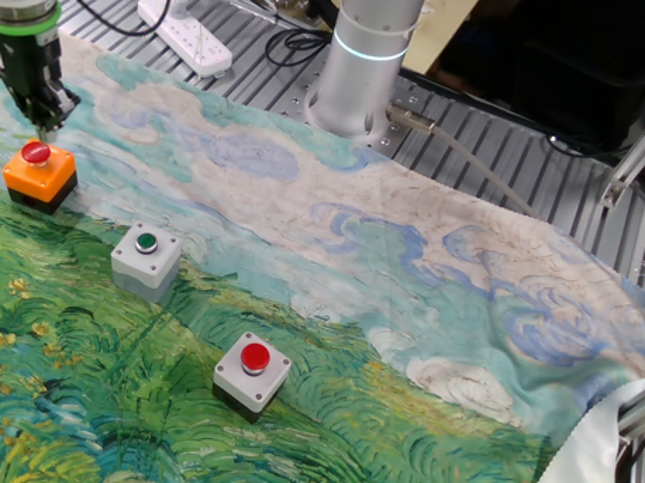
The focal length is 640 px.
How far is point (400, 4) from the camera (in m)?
0.944
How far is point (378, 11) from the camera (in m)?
0.956
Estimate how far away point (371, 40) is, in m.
0.995
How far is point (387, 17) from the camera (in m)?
0.960
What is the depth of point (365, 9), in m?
0.963
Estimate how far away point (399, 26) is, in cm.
97.6
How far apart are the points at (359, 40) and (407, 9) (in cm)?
8.6
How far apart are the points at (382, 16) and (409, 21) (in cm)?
4.9
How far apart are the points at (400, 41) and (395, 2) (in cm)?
7.9
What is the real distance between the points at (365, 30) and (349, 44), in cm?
4.1
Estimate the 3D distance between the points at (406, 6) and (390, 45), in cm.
7.0
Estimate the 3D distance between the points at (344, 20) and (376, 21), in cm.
6.2
